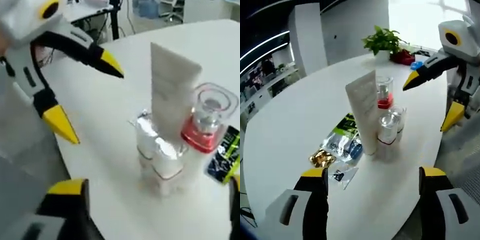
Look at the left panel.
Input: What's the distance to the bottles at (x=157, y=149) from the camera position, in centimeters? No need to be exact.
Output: 15
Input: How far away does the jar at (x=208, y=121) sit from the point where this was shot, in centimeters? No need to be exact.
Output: 12
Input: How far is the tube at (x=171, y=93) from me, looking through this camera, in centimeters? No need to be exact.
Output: 15
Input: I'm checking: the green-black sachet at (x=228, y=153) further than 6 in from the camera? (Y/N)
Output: Y
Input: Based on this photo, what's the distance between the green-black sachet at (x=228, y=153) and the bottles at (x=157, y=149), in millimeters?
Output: 178
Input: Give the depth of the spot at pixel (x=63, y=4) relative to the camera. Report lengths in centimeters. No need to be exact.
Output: 15
